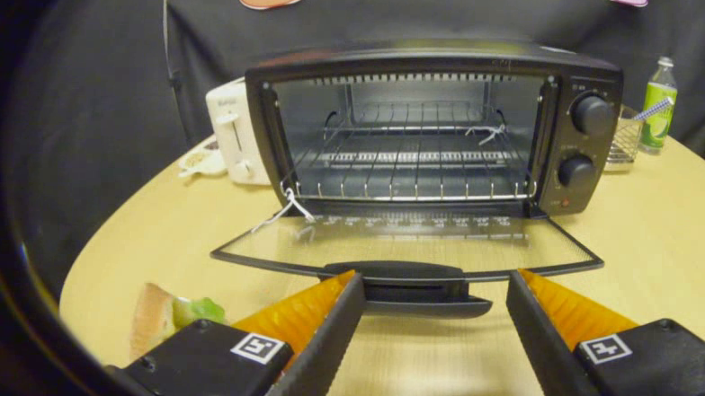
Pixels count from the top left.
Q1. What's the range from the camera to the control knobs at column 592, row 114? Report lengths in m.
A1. 0.168 m

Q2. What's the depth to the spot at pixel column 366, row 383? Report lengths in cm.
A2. 16.7 cm

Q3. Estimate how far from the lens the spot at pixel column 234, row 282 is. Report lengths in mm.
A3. 275 mm

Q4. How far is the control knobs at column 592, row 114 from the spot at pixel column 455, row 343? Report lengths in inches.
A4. 9.2 in

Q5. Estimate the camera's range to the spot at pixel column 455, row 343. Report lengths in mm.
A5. 182 mm

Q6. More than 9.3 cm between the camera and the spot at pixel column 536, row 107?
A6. yes

